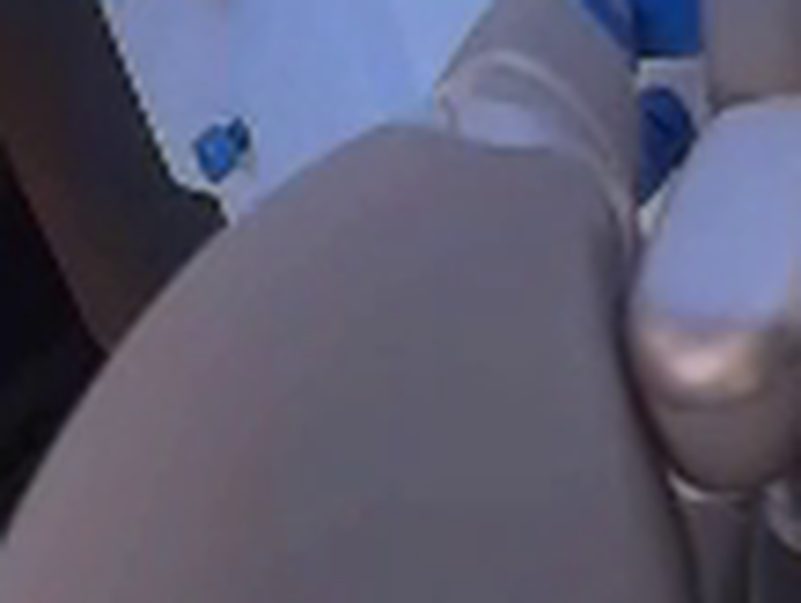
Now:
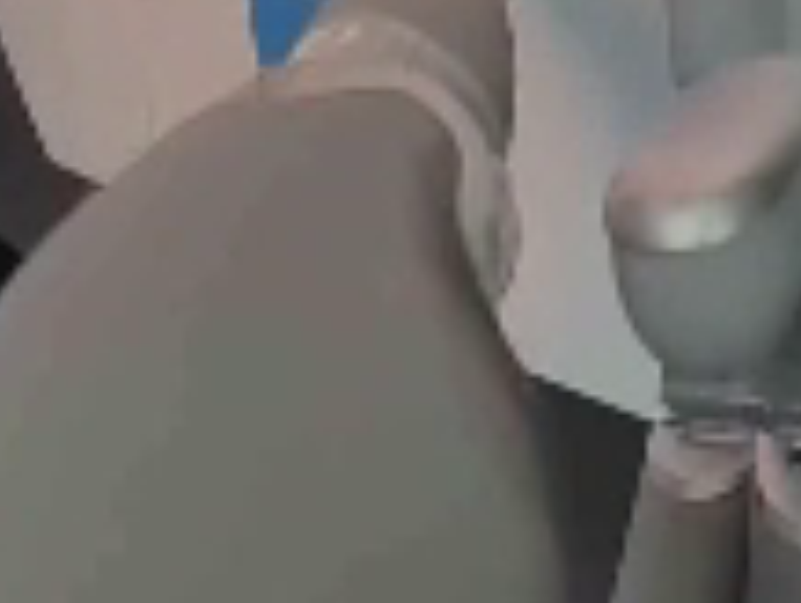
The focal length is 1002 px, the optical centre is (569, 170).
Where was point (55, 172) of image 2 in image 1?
hidden
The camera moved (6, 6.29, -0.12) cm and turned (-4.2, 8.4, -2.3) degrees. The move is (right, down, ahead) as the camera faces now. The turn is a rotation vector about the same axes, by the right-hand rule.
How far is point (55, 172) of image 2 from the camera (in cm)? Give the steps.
In image 1: hidden, so can't triangulate
Estimated depth ≈ 41.2 cm
